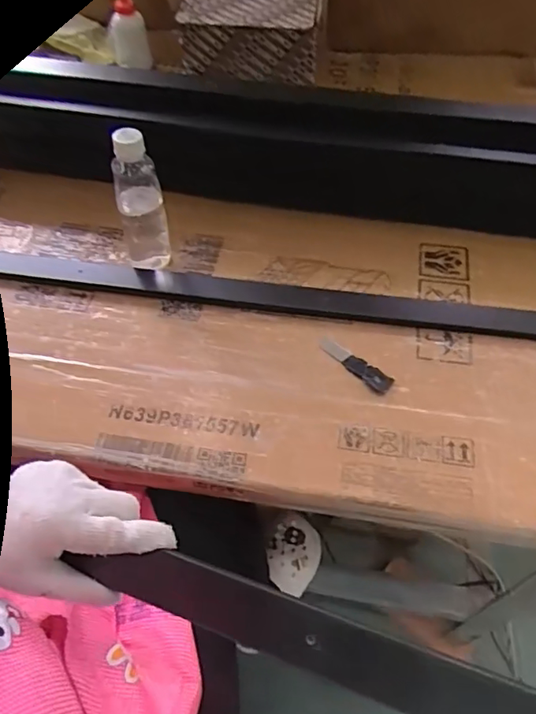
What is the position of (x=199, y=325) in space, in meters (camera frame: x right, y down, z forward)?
(-0.079, -0.037, 0.656)

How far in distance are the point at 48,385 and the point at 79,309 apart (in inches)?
4.16

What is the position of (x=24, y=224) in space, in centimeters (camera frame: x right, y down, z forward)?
(-32.1, -17.5, 74.2)

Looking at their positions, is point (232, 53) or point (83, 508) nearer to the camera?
point (83, 508)

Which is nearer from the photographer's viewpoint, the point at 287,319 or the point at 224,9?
the point at 287,319

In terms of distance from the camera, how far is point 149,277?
2.232ft

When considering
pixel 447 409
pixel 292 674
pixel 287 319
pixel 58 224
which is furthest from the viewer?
pixel 292 674

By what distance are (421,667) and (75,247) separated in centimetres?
61.7

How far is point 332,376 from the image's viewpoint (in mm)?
618

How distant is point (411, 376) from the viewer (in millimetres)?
624

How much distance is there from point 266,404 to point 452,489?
8.07 inches

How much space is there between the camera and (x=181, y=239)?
0.716 m

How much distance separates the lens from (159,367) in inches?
24.52

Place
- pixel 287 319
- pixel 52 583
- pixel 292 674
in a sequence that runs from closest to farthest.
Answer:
1. pixel 52 583
2. pixel 287 319
3. pixel 292 674

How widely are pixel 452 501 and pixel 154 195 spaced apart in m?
0.459

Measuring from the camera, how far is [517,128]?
0.649 m

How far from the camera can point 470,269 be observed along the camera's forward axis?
27.66 inches

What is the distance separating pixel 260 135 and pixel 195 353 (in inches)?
11.13

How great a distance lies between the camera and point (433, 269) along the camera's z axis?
2.318ft

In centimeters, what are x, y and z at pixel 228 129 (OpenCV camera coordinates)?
(-4.9, -27.7, 68.6)

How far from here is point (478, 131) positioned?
65.3cm

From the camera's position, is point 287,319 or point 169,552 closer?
point 169,552

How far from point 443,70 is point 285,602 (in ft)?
2.723
